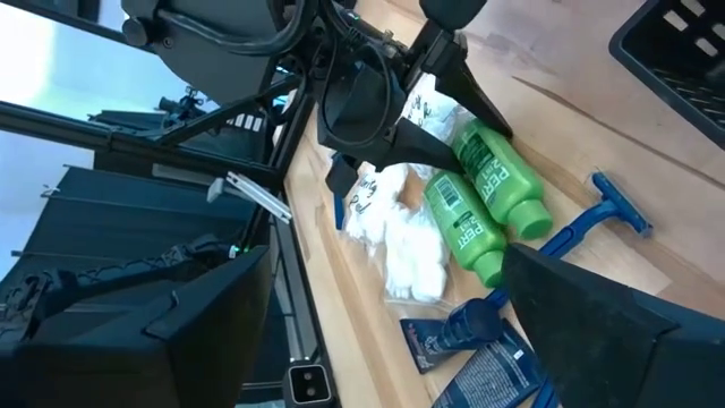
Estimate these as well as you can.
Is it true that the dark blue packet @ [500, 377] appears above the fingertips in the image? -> no
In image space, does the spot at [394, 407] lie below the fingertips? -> yes
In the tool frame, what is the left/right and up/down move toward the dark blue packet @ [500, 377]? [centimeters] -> right: 7.6 / down: 12.8
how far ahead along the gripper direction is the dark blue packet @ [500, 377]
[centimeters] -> 8.2
